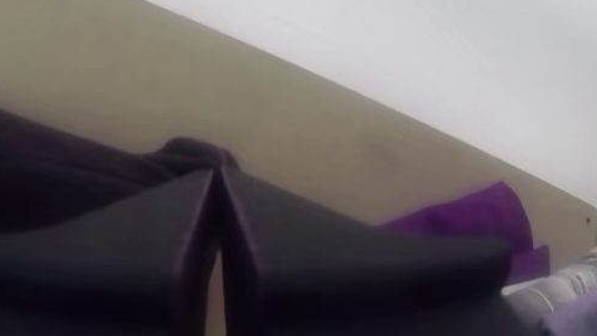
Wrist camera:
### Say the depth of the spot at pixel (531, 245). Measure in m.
0.315m

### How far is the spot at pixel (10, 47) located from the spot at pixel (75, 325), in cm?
32.6cm

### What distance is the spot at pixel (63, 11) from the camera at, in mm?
285mm

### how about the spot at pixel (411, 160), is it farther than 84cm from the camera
No

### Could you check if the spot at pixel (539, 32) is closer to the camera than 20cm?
No

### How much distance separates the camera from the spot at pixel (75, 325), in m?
0.038m

